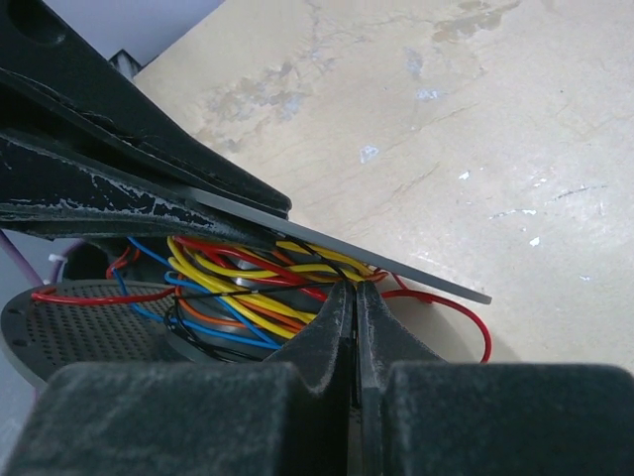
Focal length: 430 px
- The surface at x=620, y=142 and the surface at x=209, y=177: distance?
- It's about 27.5 cm.
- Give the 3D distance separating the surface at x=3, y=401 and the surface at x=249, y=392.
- Roughly 51.5 cm.
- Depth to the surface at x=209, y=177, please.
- Approximately 12.0 cm.
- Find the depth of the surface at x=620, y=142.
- It's about 26.5 cm away.
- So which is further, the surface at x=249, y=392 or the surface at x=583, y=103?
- The surface at x=583, y=103, it's more distant.
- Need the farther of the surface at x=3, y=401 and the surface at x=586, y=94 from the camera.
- The surface at x=3, y=401 is the farther one.
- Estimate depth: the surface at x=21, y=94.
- I'd estimate 9.1 cm.
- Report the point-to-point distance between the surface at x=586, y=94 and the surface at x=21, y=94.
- The distance is about 32.7 cm.
